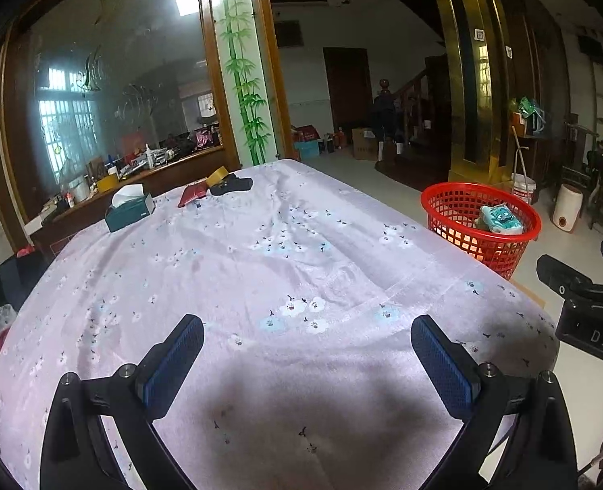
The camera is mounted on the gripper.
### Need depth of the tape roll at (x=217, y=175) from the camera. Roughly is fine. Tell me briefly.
26 inches.

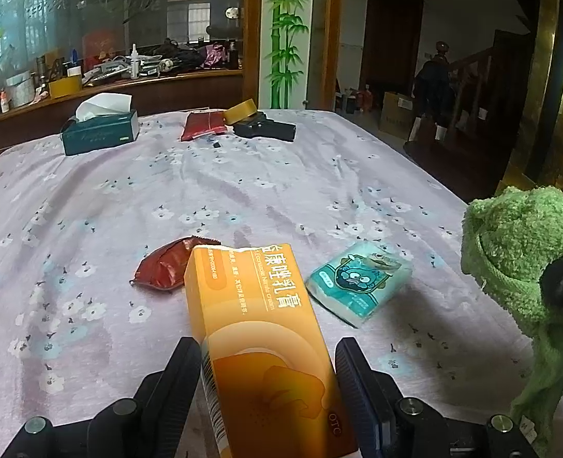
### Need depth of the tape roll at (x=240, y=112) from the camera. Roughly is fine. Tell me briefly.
24 inches.

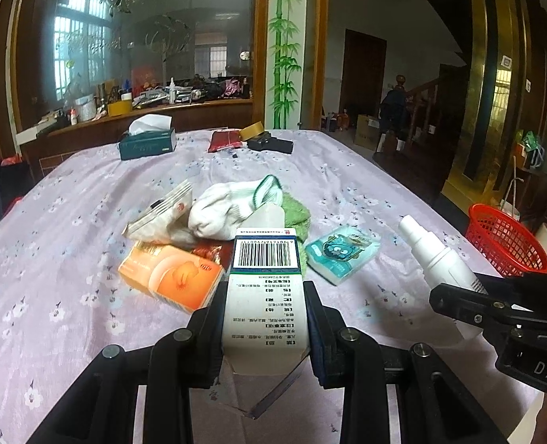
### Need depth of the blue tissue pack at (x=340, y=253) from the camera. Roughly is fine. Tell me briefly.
10 inches.

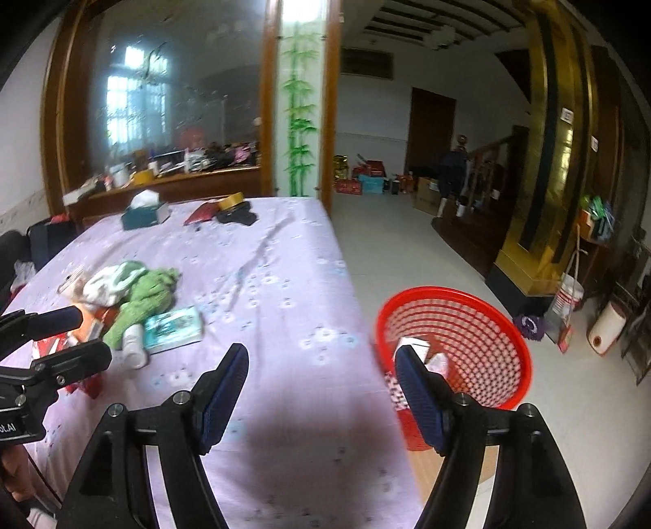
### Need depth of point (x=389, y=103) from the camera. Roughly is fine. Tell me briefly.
136 inches.

